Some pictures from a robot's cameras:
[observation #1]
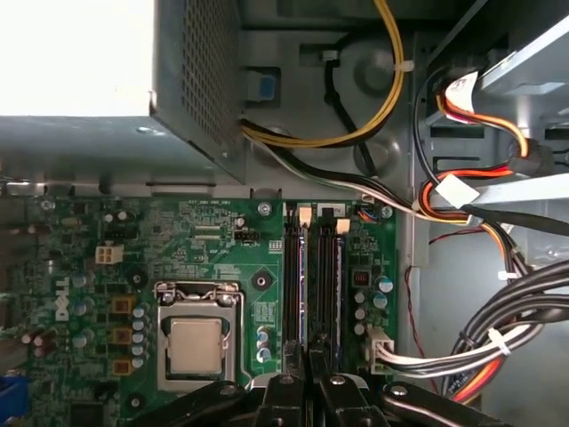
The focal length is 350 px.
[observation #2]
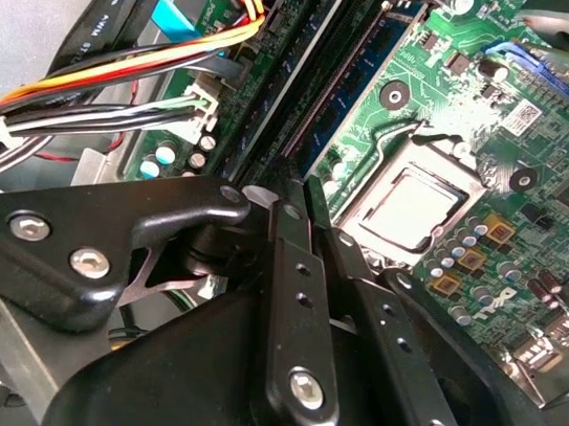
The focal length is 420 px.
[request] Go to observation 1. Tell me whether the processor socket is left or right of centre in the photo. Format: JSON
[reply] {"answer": "left"}
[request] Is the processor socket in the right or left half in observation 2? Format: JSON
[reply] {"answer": "right"}
